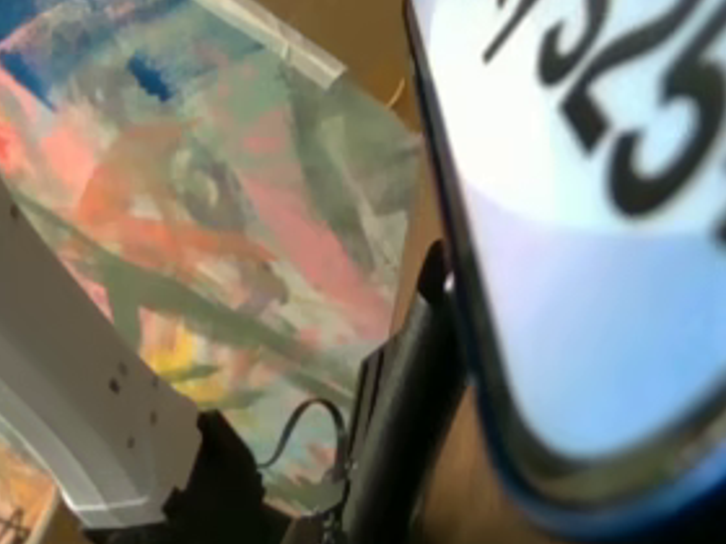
Judging by eye, the surface at column 213, row 283 is 1193 mm from the camera.
The distance between the lens and the surface at column 92, row 446 is 364 mm.
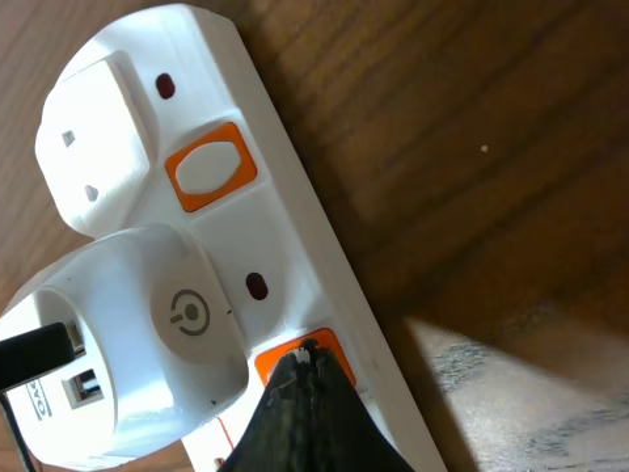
Judging by eye, the surface at column 167, row 416 is 82 mm from the camera.
The distance between the lens and the surface at column 29, row 39 is 174 mm.
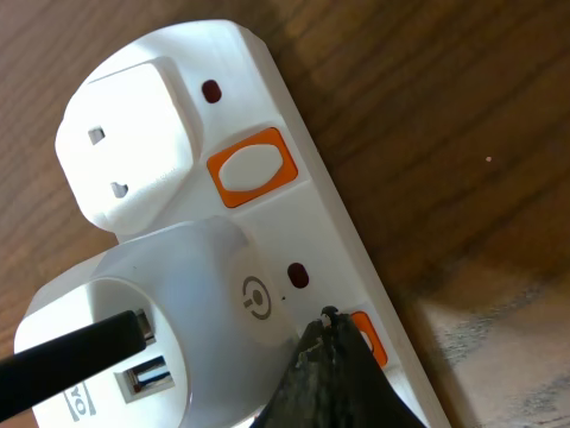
Judging by eye, the surface at column 40, row 54 is 171 mm from the camera.
The distance between the lens and the surface at column 184, row 109 is 110 mm.
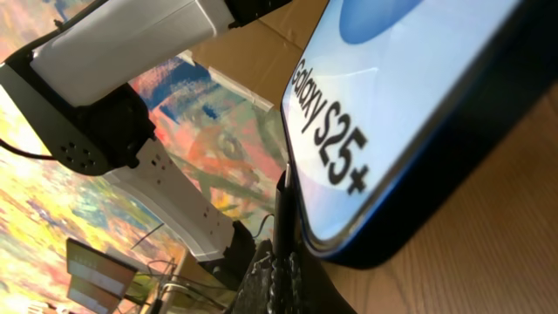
Judging by eye, the surface at column 539, row 157 is 253 mm from the camera.
The distance between the lens and the surface at column 105, row 262 is 1449 mm.
